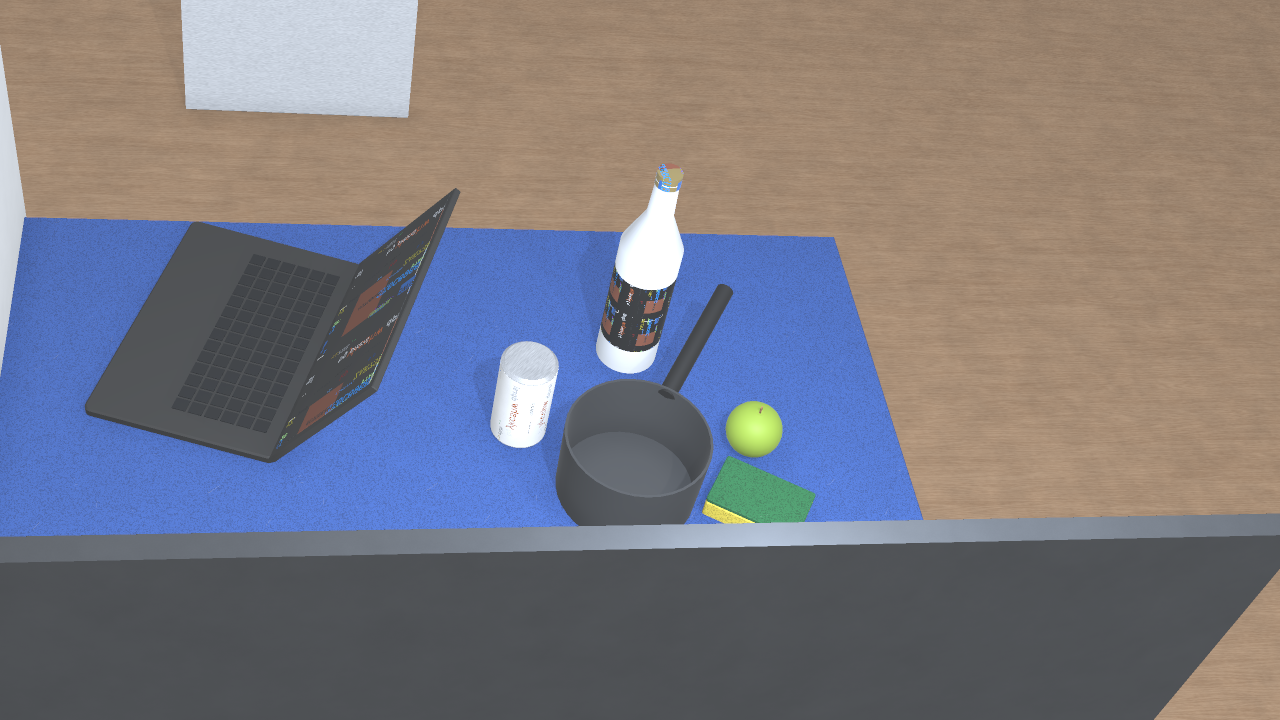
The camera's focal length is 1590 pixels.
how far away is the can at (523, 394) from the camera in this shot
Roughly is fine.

~178 centimetres

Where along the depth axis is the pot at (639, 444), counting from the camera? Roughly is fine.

~189 centimetres

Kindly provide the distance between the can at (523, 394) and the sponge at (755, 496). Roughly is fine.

~29 centimetres

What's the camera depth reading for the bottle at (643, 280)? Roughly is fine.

~185 centimetres

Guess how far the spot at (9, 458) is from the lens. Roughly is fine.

~173 centimetres

